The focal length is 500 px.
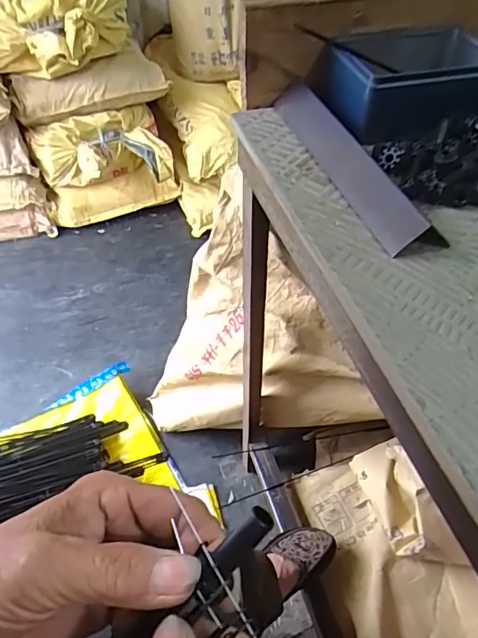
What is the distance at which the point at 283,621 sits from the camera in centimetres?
89.3

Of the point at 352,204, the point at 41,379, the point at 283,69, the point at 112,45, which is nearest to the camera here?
the point at 352,204

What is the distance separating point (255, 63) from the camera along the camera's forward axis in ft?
1.60

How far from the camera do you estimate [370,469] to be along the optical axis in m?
0.90

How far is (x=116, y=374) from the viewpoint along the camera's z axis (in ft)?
3.96

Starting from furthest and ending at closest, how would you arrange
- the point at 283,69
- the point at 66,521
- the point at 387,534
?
1. the point at 387,534
2. the point at 283,69
3. the point at 66,521

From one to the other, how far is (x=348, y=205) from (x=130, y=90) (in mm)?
1279

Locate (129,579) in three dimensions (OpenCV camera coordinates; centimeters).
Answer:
(-3.7, 8.9, 16.9)

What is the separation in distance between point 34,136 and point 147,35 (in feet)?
2.40

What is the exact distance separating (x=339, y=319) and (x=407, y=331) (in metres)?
0.07

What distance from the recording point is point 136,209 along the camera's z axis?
1.70 meters

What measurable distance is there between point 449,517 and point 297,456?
0.89m

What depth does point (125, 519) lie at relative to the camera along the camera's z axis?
200 millimetres

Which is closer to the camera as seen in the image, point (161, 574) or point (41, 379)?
point (161, 574)

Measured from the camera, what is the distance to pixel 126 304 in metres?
1.48

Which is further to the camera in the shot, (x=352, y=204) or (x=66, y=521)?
(x=352, y=204)

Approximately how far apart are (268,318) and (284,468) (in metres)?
0.48

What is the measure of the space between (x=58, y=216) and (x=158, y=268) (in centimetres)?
38.6

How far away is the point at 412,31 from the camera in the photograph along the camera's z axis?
515 mm

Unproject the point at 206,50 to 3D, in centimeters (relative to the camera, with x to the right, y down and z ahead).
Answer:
(-10.0, -84.5, 162.8)

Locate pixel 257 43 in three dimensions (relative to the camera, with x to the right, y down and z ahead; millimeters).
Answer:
(17, -252, 473)

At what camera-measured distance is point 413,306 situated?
0.34 m

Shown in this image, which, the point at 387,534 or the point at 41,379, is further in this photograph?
the point at 41,379
